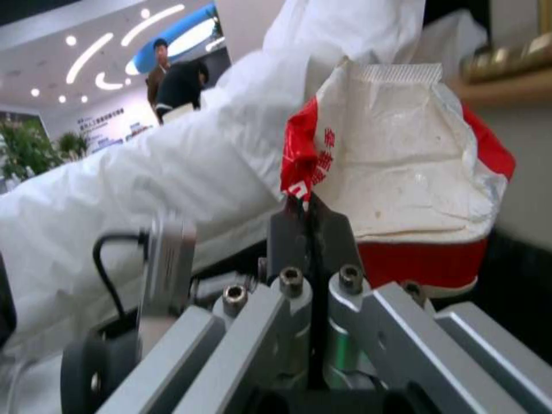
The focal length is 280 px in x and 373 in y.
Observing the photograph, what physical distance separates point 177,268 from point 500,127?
0.416m

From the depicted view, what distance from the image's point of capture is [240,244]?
0.536 m

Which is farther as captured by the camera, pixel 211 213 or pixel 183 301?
pixel 211 213

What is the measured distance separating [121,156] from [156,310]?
1.296 ft

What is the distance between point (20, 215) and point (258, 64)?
43.9 centimetres

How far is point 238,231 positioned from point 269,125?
0.162 metres

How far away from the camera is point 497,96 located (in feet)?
1.149

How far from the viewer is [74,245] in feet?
1.503

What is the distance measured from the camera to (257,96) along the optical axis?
0.461m

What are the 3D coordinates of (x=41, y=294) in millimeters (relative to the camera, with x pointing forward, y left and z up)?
(443, 378, -103)

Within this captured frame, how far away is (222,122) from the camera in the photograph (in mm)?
500

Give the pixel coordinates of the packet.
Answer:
(414, 178)

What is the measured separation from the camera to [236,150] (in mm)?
498

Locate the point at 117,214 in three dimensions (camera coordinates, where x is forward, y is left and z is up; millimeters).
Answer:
(482, 278, -7)

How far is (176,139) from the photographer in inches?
19.94

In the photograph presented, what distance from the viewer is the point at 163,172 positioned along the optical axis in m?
0.498

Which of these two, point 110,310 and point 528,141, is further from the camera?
point 110,310

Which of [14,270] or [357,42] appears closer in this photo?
[14,270]
